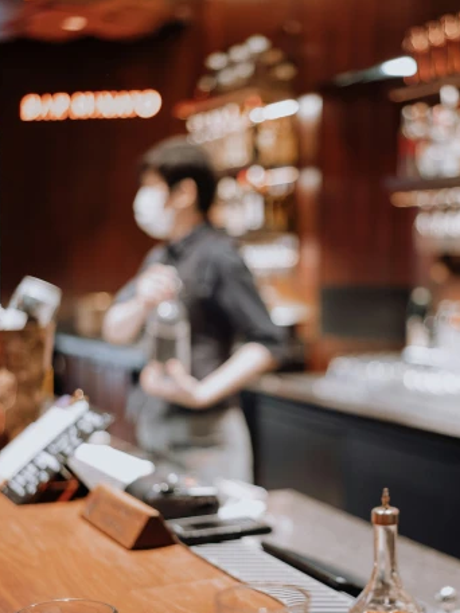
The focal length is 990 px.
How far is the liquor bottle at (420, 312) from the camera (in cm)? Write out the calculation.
Opposite edges: (420, 285), (418, 346)
Actual size ≈ 32.8 cm
Size in the image = √((420 - 418)² + (346 - 285)²) = 61 px
Distance = focal length · actual size / size in the image = 990 · 32.8 / 61 = 532.3 cm
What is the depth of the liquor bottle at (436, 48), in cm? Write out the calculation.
Opposite edges: (435, 20), (440, 78)
Actual size ≈ 27.9 cm
Size in the image = √((440 - 435)² + (78 - 20)²) = 58 px
Distance = focal length · actual size / size in the image = 990 · 27.9 / 58 = 476.2 cm
